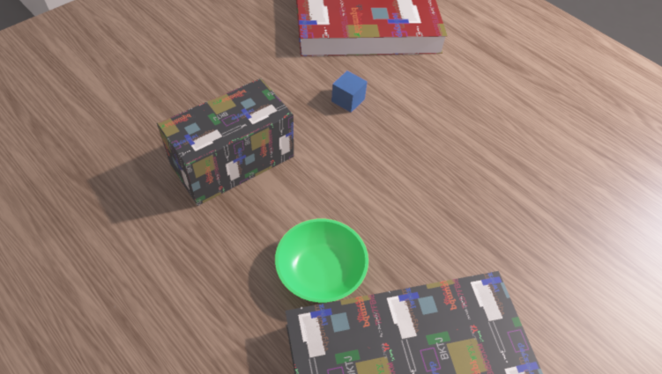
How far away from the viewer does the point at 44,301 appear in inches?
19.91

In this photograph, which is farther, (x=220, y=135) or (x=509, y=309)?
(x=220, y=135)

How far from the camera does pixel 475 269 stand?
0.546 metres

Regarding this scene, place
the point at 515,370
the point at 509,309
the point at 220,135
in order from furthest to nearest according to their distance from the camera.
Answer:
the point at 220,135 > the point at 509,309 > the point at 515,370

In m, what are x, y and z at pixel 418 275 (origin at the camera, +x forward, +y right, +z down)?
(0.540, 0.089, 0.090)

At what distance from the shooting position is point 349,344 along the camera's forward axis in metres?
0.460

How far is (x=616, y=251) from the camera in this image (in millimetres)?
567

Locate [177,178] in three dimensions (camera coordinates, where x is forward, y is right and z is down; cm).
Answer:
(59.4, -17.1, -1.0)

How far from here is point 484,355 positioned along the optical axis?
0.459 metres

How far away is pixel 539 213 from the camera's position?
590 mm

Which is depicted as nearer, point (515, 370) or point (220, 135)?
point (515, 370)

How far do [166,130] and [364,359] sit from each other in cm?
29.5

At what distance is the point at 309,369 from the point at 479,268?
8.29 inches

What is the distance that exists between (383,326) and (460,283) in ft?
0.282

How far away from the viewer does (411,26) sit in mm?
719

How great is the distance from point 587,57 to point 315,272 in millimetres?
512

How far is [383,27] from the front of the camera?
71.5 cm

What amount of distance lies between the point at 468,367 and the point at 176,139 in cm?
34.8

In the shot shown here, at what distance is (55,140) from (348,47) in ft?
1.249

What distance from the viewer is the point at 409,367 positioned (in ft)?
1.479

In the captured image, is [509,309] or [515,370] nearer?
[515,370]

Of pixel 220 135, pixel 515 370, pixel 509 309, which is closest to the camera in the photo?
pixel 515 370

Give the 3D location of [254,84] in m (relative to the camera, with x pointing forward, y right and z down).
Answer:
(0.581, -0.084, -0.112)
